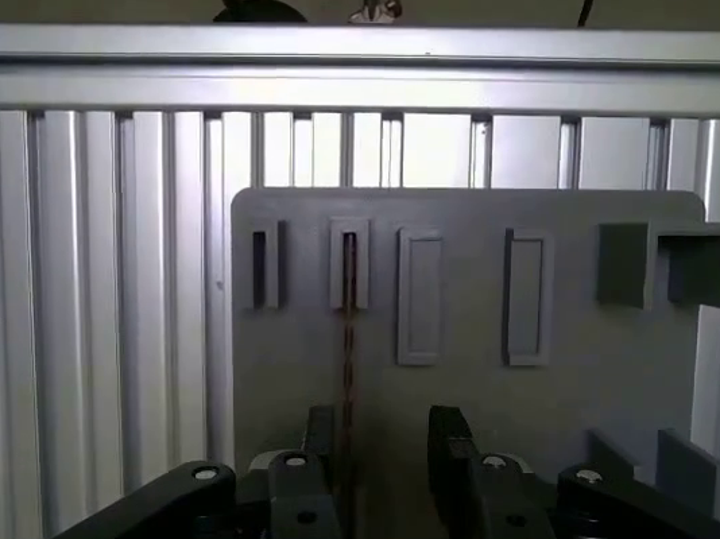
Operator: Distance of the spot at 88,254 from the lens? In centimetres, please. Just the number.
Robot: 24
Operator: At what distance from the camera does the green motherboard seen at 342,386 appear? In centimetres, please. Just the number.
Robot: not in the image
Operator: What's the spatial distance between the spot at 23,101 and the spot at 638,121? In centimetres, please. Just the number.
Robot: 27
